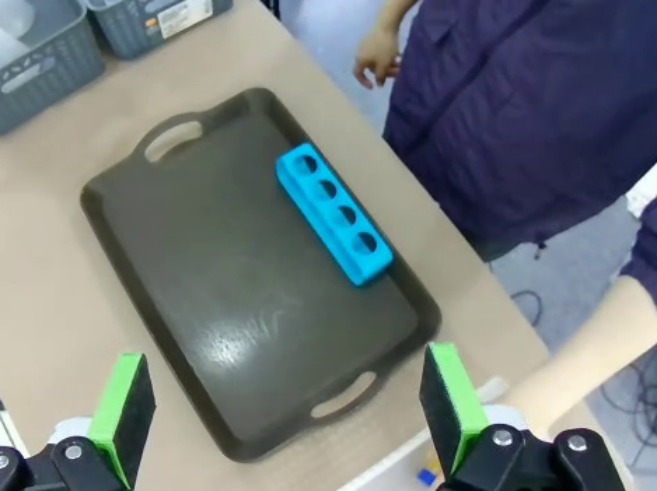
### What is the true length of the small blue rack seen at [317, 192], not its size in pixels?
17.3cm

